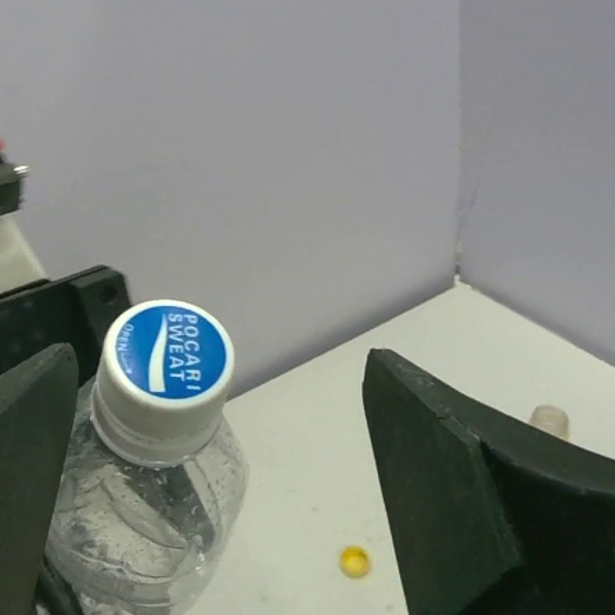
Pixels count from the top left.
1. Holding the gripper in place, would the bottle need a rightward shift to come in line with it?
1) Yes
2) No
1) Yes
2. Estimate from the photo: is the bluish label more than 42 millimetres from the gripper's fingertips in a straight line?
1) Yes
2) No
2) No
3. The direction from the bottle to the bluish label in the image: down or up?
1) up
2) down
1) up
